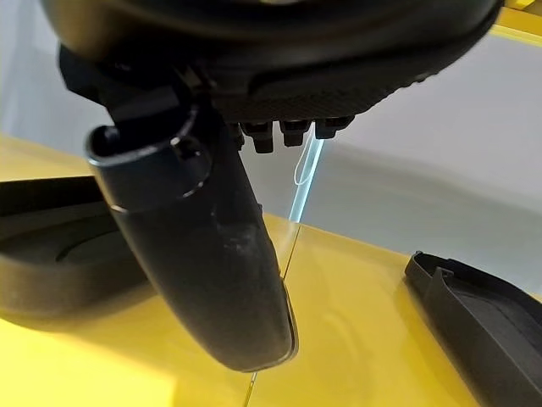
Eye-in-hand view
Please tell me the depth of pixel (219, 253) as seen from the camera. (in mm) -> 66 mm
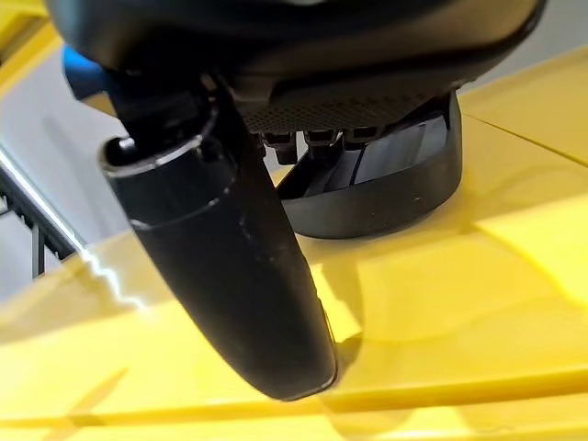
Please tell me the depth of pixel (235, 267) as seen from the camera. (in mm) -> 60 mm
